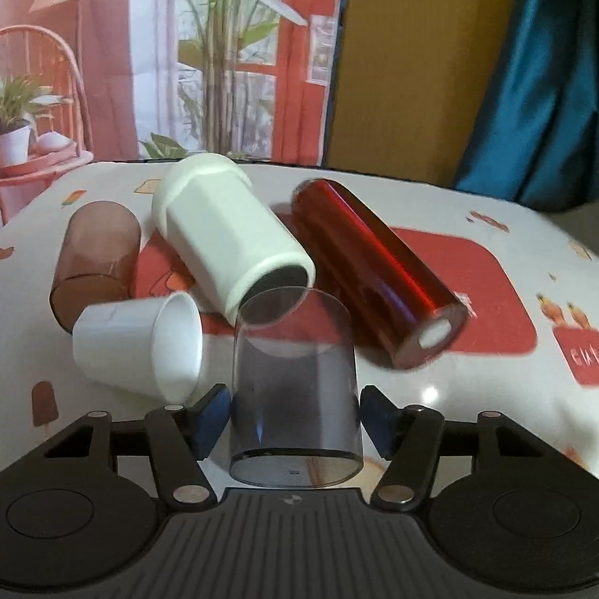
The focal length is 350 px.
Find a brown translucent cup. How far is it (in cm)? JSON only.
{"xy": [99, 253], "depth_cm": 21.4}
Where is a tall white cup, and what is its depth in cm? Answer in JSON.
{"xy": [233, 245], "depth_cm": 21.0}
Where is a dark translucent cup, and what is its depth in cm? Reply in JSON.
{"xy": [295, 434], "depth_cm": 11.4}
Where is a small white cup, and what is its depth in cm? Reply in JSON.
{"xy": [143, 346], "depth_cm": 16.4}
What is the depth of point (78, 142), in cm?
57.0
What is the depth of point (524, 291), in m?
0.318
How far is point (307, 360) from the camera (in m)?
0.133
